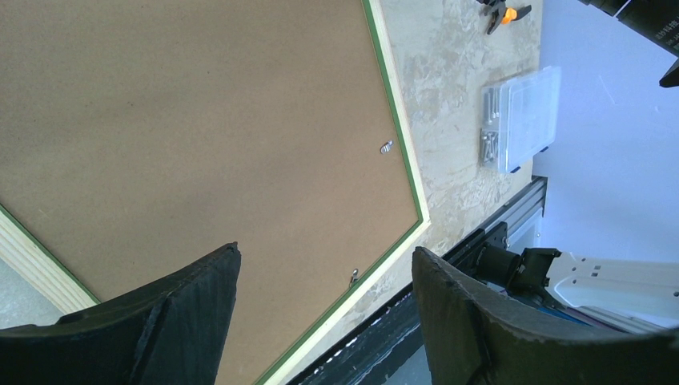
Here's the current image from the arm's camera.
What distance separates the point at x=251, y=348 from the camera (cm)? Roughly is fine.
Maybe 31 cm.
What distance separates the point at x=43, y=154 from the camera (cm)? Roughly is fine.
Maybe 19 cm.
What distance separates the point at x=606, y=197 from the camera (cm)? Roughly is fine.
Maybe 69 cm.
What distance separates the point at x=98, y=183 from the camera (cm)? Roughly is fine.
Maybe 21 cm.
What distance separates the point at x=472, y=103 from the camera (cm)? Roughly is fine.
Maybe 50 cm.
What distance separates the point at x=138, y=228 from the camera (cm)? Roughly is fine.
Maybe 23 cm.
